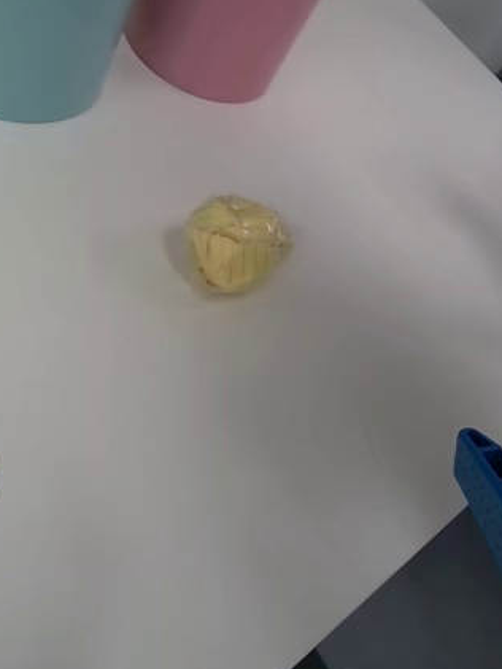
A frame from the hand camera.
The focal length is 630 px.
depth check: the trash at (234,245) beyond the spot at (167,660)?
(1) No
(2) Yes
2
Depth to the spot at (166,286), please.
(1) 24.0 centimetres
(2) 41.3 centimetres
2
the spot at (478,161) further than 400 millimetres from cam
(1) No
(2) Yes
2
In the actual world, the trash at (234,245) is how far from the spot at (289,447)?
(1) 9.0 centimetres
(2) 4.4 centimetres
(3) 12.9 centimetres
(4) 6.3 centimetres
3
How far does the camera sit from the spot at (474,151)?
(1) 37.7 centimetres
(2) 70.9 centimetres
2
